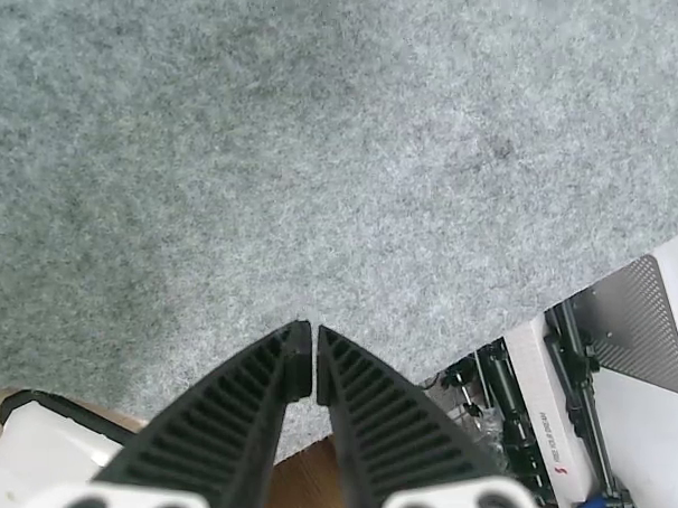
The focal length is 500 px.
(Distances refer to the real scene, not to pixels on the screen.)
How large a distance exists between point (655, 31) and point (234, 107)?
0.860 ft

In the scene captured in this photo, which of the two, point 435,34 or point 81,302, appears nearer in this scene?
point 81,302

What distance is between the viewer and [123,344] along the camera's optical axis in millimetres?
227

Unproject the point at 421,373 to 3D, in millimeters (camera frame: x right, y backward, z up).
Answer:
(46, -283, -67)

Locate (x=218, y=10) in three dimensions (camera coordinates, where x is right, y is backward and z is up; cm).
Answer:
(-5.2, -22.2, 10.6)

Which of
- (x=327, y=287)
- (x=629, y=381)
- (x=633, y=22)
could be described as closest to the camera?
(x=327, y=287)

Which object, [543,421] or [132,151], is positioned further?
[543,421]

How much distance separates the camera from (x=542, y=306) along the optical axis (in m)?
0.30

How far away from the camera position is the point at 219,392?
0.10 metres

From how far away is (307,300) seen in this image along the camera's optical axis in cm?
25.4

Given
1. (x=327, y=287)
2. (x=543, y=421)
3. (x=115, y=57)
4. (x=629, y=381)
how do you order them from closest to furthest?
1. (x=115, y=57)
2. (x=327, y=287)
3. (x=629, y=381)
4. (x=543, y=421)

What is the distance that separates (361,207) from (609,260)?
0.567ft

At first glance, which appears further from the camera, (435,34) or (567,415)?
(567,415)

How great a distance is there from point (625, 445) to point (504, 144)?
1.08 meters

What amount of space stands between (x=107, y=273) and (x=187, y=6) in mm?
120

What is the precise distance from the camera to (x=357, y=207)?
10.10 inches

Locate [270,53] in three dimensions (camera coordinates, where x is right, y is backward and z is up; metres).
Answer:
(-0.031, -0.232, 0.092)

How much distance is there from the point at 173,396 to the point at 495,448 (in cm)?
116.4

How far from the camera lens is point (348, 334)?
265 mm

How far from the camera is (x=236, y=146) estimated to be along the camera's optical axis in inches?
9.14

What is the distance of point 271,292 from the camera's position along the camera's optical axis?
0.25m

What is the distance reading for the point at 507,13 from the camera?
27.0cm

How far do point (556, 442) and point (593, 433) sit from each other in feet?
0.31
